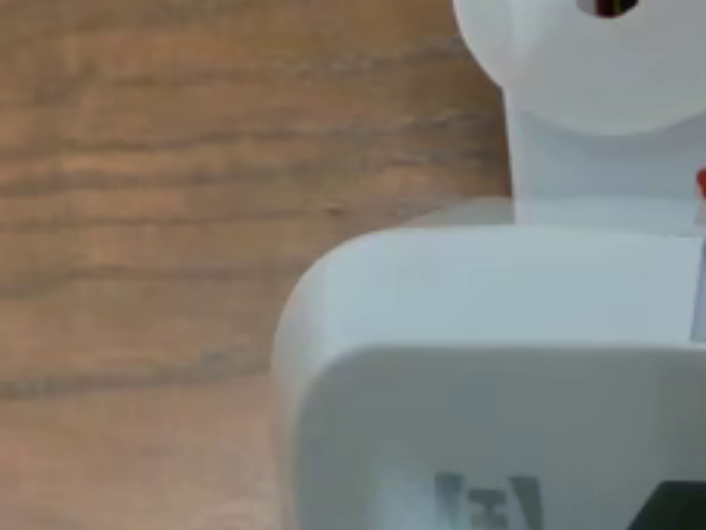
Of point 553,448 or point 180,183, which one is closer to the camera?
point 553,448

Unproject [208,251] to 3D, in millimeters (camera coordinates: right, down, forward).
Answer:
(-21, -2, 159)

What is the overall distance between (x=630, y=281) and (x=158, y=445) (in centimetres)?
11.7

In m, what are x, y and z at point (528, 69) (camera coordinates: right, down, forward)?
(0.017, -0.019, 0.097)

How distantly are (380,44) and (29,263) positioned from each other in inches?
2.95

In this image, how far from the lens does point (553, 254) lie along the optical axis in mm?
76

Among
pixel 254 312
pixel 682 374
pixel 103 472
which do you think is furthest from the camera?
pixel 103 472

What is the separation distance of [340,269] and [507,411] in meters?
0.020

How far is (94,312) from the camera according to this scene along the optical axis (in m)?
0.173

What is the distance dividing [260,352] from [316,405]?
0.076 metres

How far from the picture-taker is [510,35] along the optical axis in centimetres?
9.7

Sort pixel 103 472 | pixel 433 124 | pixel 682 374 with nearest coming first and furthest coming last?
pixel 682 374, pixel 433 124, pixel 103 472

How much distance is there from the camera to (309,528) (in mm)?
87

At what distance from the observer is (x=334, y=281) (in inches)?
3.36

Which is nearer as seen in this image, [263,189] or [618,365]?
[618,365]

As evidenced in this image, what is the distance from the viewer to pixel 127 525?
0.180 metres

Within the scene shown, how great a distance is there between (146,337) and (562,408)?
108 millimetres

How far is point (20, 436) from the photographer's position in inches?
7.35

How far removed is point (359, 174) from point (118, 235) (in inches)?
1.75

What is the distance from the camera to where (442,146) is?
137 mm

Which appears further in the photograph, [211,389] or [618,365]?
[211,389]

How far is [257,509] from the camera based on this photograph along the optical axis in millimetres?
166

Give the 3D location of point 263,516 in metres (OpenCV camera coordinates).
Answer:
(-0.013, 0.040, 0.165)
